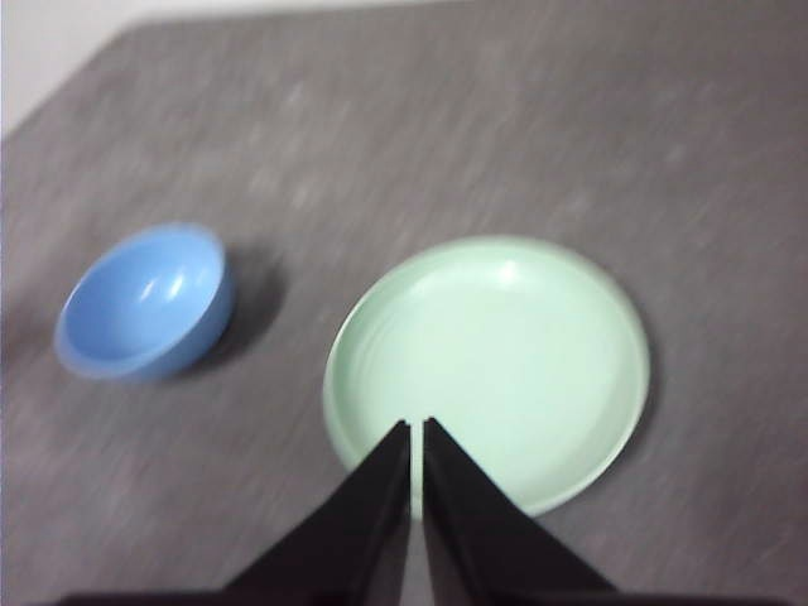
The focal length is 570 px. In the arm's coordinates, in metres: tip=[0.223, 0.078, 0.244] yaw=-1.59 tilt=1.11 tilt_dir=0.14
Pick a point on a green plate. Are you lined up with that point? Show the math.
Green plate: pixel (506, 340)
Where the gripper would land, going straight down: below the picture
Error right in the picture ≈ 0.001 m
Error up in the picture ≈ 0.177 m
Picture right, in the arm's axes = (cos(yaw), sin(yaw)) = (cos(-1.59), sin(-1.59)) = (-0.019, -1.000)
Picture up, in the arm's axes = (-sin(yaw), cos(yaw)) = (1.000, -0.019)
Move = error right × picture right + error up × picture up = 0.001 × (-0.019, -1.000) + 0.177 × (1.000, -0.019) = (0.177, -0.004) m
New position = tip + move = (0.223, 0.078) + (0.177, -0.004) = (0.400, 0.074) m
Distance to move = √(0.177² + (-0.004)²) = 0.177 m
Lined up (within 0.02 m)? 0.177 ≥ 0.02, so no
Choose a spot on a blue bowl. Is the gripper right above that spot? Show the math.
Blue bowl: pixel (149, 308)
Where the gripper would land, going straight down: below the picture
Error right in the picture ≈ -0.288 m
Error up in the picture ≈ 0.249 m
Picture right, in the arm's axes = (cos(yaw), sin(yaw)) = (cos(-1.59), sin(-1.59)) = (-0.019, -1.000)
Picture up, in the arm's axes = (-sin(yaw), cos(yaw)) = (1.000, -0.019)
Move = error right × picture right + error up × picture up = -0.288 × (-0.019, -1.000) + 0.249 × (1.000, -0.019) = (0.254, 0.283) m
New position = tip + move = (0.223, 0.078) + (0.254, 0.283) = (0.477, 0.361) m
Distance to move = √(0.254² + 0.283²) = 0.380 m
Lined up (within 0.02 m)? 0.380 ≥ 0.02, so no
